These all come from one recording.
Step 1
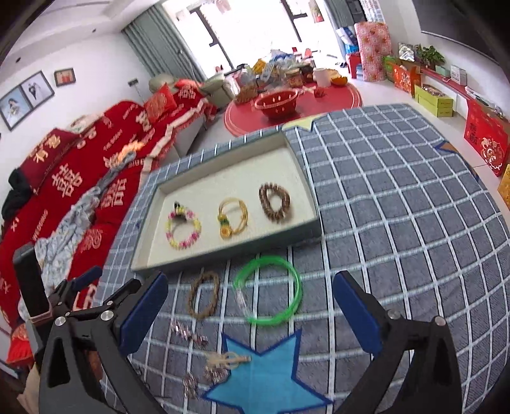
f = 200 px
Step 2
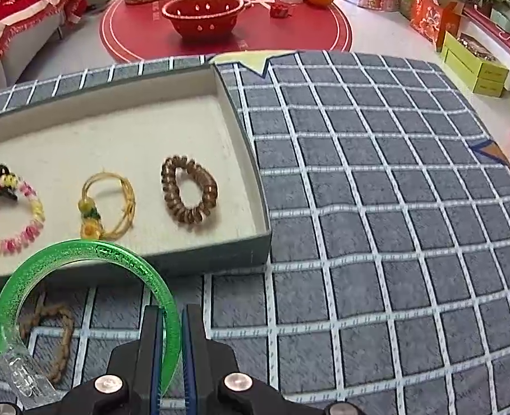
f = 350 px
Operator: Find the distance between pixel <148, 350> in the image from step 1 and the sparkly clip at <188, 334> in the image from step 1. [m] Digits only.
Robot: 0.082
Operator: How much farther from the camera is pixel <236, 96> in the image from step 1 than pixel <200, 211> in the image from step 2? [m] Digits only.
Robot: 0.746
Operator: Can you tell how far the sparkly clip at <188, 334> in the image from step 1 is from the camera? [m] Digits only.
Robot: 0.198
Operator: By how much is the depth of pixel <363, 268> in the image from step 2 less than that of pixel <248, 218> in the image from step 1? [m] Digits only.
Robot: 0.045
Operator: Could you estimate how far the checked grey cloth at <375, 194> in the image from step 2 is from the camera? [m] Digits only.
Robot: 0.269
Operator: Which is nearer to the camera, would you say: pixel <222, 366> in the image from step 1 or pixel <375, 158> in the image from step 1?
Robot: pixel <222, 366> in the image from step 1
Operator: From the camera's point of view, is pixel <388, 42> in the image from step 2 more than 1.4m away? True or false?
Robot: true
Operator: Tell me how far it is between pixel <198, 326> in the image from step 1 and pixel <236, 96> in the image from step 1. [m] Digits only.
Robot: 1.146
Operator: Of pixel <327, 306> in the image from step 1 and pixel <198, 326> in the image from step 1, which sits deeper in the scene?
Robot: pixel <198, 326> in the image from step 1
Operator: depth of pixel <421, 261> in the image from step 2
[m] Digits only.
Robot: 0.232
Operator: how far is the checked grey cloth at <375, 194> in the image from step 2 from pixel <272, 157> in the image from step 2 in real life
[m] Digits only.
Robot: 0.091
